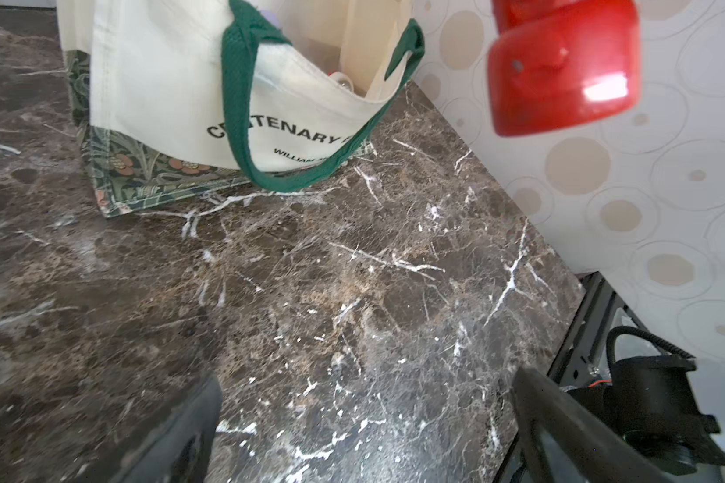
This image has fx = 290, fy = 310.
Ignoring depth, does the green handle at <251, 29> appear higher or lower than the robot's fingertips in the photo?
higher
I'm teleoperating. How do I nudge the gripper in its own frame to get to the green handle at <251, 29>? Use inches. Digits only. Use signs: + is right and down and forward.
(-2.4, -4.0, 4.6)
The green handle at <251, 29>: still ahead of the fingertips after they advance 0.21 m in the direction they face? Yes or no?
no
